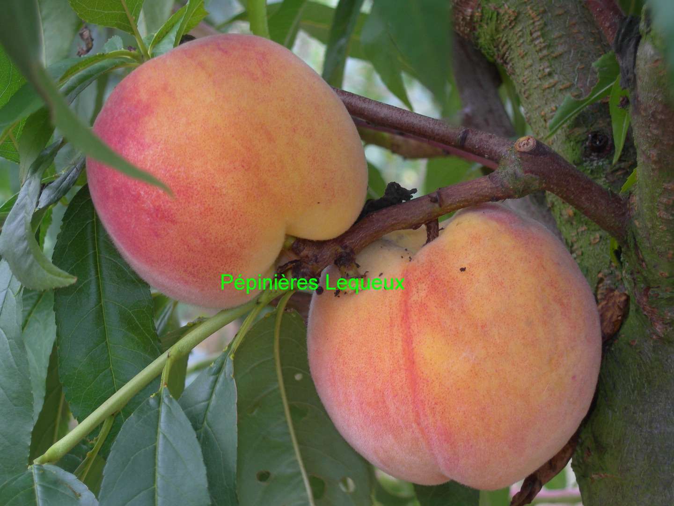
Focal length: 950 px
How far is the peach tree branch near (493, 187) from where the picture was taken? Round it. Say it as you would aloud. Twenty-five centimetres.
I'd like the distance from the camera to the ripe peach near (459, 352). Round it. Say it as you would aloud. Twenty-three centimetres.
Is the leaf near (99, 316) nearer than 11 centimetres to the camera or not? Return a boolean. False
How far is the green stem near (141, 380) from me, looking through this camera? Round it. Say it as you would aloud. Twenty-six centimetres.
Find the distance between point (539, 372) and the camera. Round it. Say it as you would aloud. Twenty-three centimetres.
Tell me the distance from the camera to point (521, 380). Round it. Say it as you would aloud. Twenty-three centimetres.
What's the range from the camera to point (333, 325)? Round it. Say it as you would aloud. Twenty-five centimetres.
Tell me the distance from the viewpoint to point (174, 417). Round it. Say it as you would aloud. Twenty-five centimetres.
